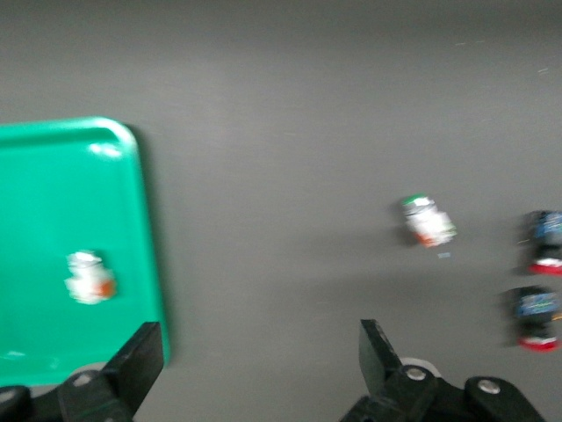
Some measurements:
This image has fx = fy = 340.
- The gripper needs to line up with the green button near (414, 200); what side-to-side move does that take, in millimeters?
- right: 166 mm
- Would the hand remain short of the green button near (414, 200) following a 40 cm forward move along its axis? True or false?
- false
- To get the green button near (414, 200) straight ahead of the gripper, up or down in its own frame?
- up
